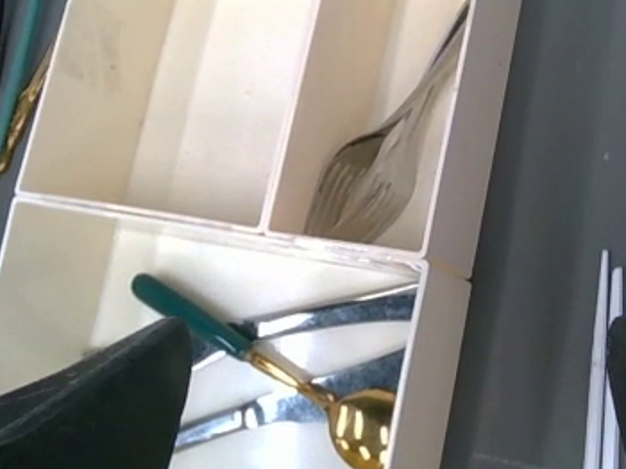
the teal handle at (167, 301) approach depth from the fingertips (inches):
5
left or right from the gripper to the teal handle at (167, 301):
left
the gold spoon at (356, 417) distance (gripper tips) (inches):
8
